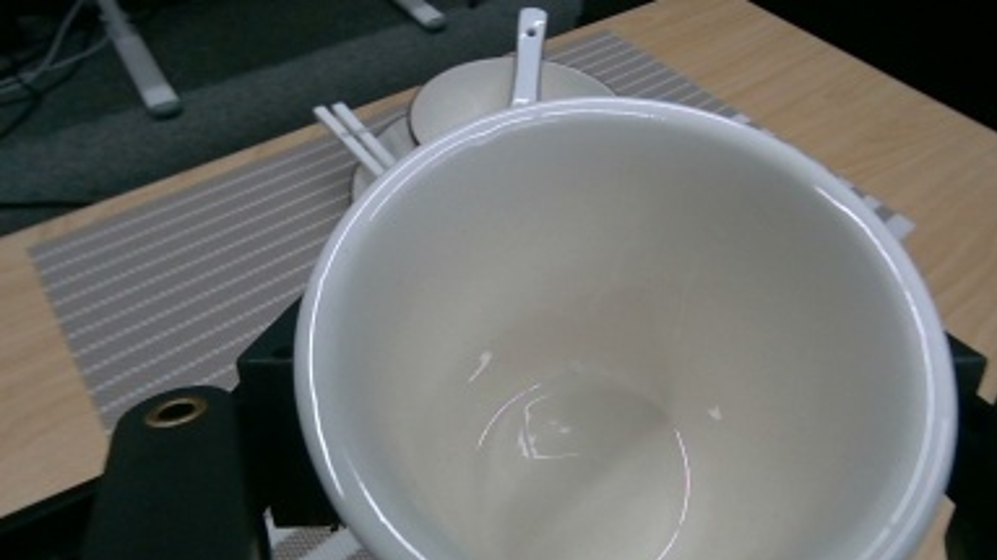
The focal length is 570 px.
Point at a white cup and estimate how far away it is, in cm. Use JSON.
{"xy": [626, 363], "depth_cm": 11.3}
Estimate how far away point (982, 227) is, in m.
0.38
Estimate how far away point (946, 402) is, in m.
0.07
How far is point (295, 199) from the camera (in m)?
0.35
